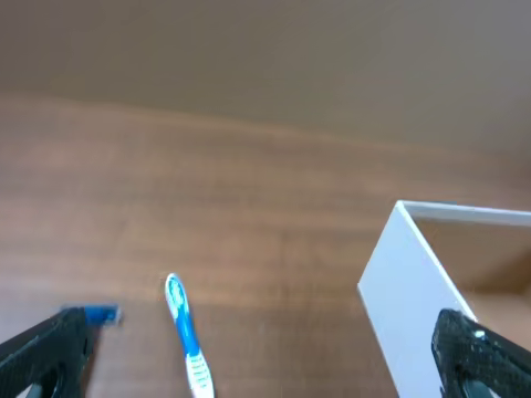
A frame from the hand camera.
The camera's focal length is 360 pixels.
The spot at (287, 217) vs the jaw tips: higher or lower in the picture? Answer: The spot at (287, 217) is higher in the picture.
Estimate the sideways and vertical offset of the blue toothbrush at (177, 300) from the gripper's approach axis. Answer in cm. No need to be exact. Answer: It's 7 cm left and 13 cm down.
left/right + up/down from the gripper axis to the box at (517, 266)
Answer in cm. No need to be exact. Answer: Move the gripper 25 cm right and 14 cm down.
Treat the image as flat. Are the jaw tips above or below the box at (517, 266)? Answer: In the image, the jaw tips are below the box at (517, 266).
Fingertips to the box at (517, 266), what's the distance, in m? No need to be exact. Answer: I estimate 0.36 m.
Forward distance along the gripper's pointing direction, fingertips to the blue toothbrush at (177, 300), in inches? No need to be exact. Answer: About 6 in along the axis.
